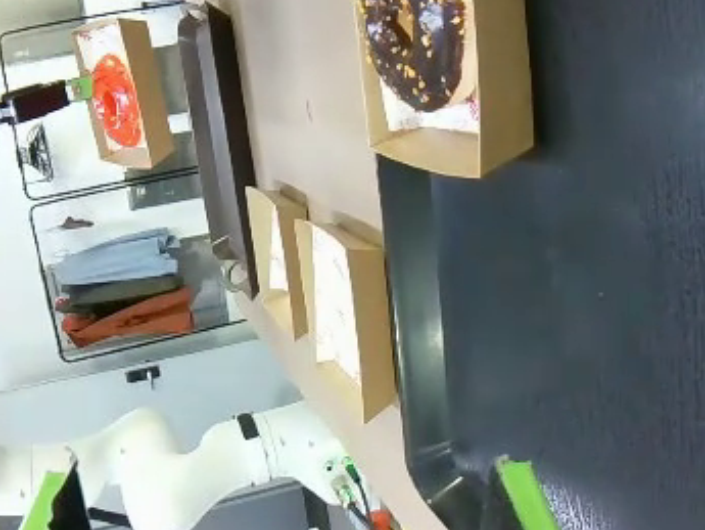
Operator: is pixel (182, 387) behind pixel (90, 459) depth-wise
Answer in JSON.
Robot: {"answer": true}
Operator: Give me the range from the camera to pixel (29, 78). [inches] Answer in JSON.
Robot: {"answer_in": 157.5}
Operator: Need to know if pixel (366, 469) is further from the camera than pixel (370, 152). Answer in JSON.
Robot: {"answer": true}
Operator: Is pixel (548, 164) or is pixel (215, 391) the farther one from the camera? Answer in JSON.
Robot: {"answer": "pixel (215, 391)"}
